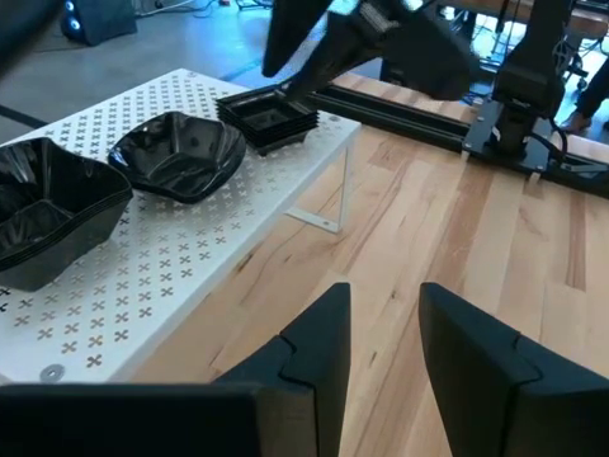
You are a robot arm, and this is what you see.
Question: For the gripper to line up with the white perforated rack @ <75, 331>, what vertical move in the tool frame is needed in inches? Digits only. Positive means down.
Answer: +2.4

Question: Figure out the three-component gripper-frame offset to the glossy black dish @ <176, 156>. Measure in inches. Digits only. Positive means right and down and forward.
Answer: (-5.6, -0.1, +8.4)

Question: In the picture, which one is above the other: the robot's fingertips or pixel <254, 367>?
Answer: The robot's fingertips

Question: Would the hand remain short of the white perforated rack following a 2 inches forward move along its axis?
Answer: Yes

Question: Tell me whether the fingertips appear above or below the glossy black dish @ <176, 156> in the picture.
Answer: Below

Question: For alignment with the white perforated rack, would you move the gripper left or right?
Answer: left

